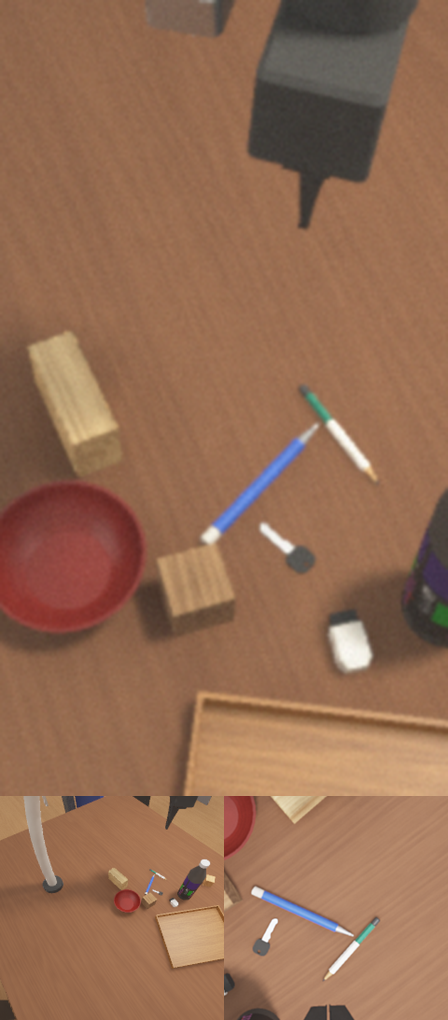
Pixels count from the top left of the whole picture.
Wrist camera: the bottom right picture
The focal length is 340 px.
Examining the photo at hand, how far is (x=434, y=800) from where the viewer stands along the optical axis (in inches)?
15.69

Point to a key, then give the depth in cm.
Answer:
(264, 942), 41.3 cm

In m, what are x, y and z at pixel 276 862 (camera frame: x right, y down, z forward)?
(-0.071, -0.055, 0.404)

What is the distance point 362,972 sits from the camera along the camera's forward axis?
1.386 ft

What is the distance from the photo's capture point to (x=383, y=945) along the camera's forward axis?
0.419m

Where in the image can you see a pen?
(299, 911)

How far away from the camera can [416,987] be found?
0.426 m

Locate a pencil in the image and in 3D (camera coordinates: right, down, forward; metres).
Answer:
(353, 947), at (0.020, 0.047, 0.411)

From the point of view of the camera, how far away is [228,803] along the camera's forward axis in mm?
391

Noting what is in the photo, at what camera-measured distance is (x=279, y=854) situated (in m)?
0.403

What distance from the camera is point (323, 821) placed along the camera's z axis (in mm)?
399

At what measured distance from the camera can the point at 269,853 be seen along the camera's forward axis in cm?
40.3
